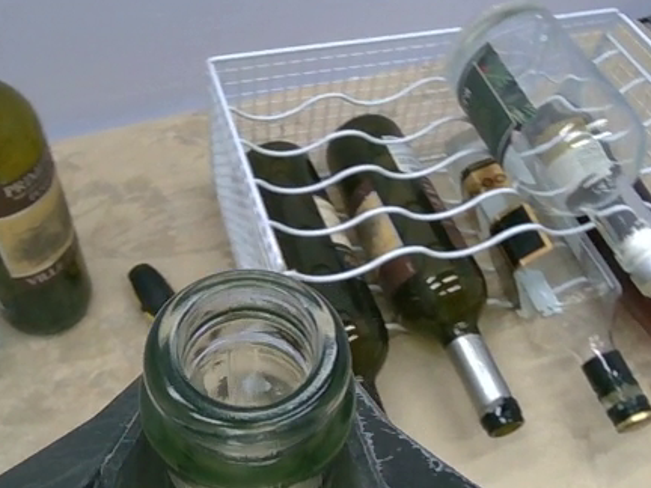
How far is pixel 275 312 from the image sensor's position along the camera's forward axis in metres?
0.11

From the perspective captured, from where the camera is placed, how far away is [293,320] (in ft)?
0.36

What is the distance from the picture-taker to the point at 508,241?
521 mm

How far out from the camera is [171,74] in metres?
0.66

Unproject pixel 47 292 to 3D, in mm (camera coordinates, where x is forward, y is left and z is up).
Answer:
(458, 202, -35)

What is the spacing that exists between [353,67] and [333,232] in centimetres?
16.2

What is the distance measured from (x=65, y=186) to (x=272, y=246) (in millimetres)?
291

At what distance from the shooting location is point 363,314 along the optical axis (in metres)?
0.46

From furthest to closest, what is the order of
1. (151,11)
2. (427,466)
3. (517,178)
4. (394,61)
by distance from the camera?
(151,11) > (394,61) > (517,178) > (427,466)

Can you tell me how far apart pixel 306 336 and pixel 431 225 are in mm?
408

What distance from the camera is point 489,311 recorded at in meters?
0.56

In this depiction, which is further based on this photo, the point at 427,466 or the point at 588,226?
the point at 588,226

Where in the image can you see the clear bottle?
(247, 374)

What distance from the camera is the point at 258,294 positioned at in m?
0.11

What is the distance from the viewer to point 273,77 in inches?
20.79

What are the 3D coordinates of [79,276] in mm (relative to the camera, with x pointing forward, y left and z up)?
(480, 186, -24)

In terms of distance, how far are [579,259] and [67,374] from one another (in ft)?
1.32

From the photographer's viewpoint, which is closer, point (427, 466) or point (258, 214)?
point (427, 466)
